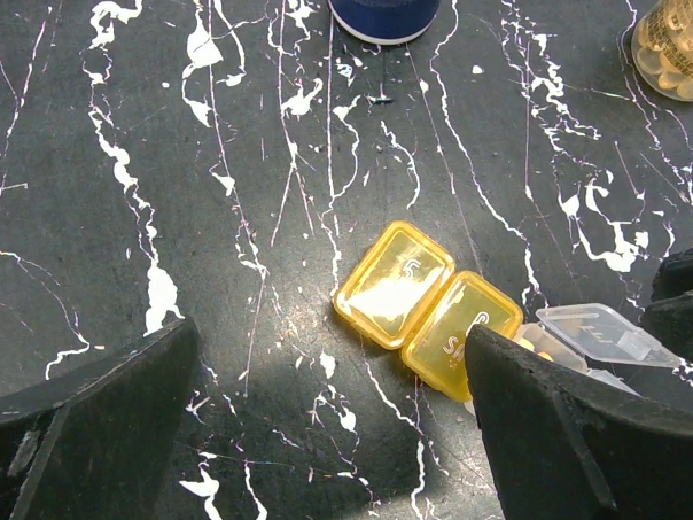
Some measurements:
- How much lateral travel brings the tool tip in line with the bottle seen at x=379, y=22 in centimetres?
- 2.0 cm to the right or so.
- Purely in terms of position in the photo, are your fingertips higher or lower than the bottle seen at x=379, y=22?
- The fingertips are lower in the photo.
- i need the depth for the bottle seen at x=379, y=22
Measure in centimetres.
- The depth is 18.5 cm.
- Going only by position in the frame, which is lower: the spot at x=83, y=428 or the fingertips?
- In the frame, the spot at x=83, y=428 appears lower than the fingertips.
